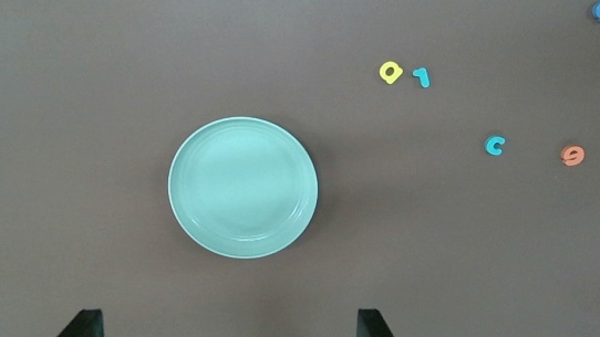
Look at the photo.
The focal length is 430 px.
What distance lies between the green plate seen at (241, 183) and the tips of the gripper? 421 millimetres
